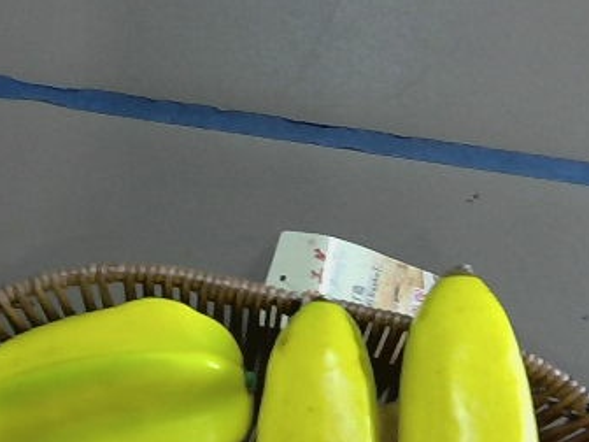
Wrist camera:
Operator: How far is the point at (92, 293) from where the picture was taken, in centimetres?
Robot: 27.4
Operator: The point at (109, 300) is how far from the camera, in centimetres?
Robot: 27.3
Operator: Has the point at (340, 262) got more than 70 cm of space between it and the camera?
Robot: No
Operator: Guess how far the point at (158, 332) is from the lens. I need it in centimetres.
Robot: 24.6
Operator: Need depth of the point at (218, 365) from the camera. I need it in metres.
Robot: 0.243
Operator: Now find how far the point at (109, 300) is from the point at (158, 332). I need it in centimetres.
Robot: 3.5
